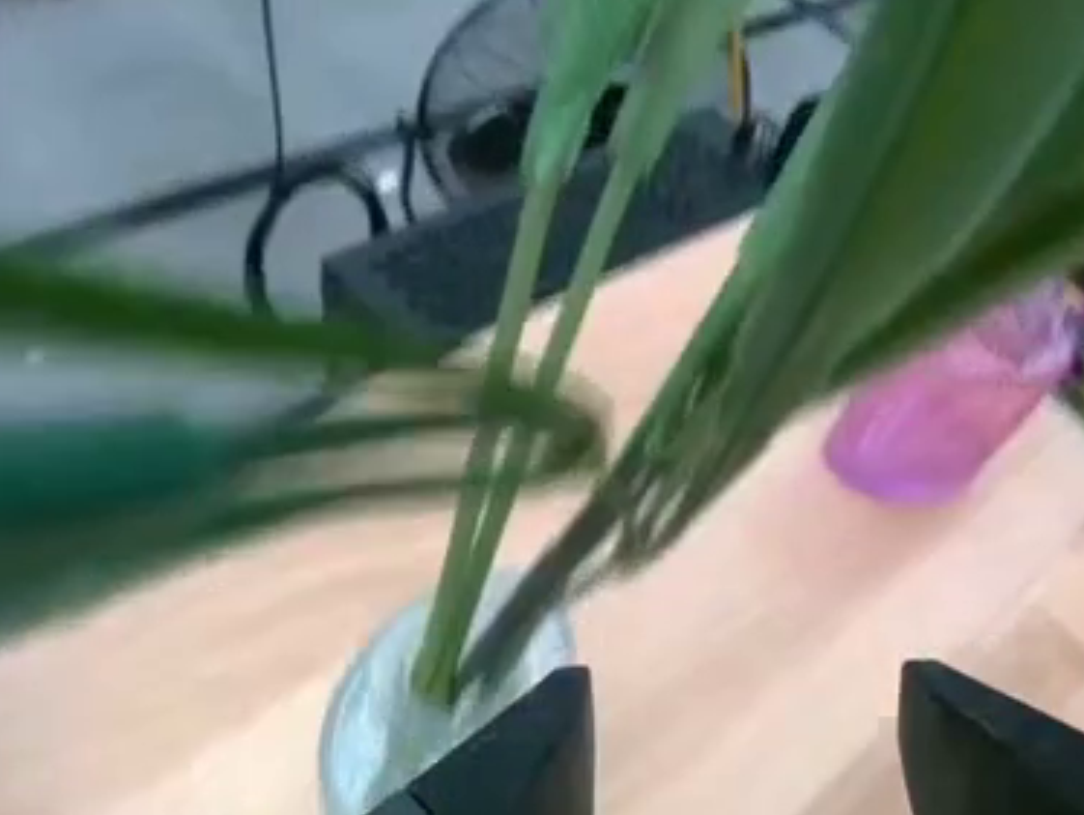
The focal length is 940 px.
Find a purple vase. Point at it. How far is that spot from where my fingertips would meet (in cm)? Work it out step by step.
Where the fingertips would meet: at (740, 693), depth ≈ 11.0 cm
Purple vase: at (931, 416), depth ≈ 31.9 cm
Forward = object depth − fingertip depth = 31.9 − 11.0 = 20.9 cm
Right of the fingertips ≈ 8.5 cm
Down from the fingertips ≈ -5.8 cm
Straight-line distance = √(forward² + right² + down²) = √(20.9² + 8.5² + (-5.8)²) = 23.3 cm
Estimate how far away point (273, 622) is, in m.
0.27
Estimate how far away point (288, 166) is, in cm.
180.2
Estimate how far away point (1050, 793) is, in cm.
7.3
